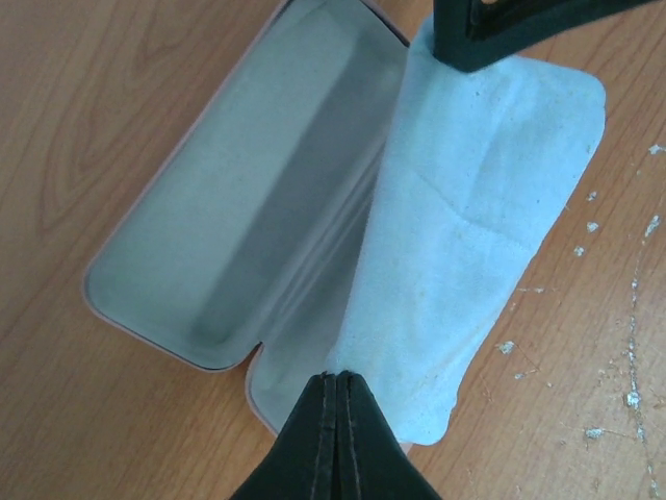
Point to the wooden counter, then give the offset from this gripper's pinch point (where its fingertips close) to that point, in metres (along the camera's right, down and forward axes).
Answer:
[83, 104], offset (-0.128, -0.110, 0.112)

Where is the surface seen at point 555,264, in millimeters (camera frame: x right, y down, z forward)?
(97, 5, 174)

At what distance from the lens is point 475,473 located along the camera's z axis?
0.16 meters

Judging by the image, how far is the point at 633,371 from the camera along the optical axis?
16.5 cm

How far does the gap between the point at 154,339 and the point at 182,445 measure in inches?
2.17

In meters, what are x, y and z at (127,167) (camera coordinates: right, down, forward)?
(-0.100, -0.041, 0.199)

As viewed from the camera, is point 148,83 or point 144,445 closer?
point 144,445

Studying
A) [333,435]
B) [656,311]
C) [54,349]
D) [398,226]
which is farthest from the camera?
[54,349]

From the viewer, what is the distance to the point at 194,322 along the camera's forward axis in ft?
0.54

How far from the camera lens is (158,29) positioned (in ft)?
0.69

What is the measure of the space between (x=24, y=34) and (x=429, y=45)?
0.723 feet

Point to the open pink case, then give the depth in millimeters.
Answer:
(208, 229), 169 millimeters

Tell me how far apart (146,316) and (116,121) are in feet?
0.35

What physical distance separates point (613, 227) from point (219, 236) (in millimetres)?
169

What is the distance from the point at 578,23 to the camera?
99mm

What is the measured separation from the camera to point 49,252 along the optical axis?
0.20 meters

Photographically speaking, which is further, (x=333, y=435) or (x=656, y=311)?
(x=656, y=311)

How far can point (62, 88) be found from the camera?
0.21m

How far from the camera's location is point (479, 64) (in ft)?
0.41
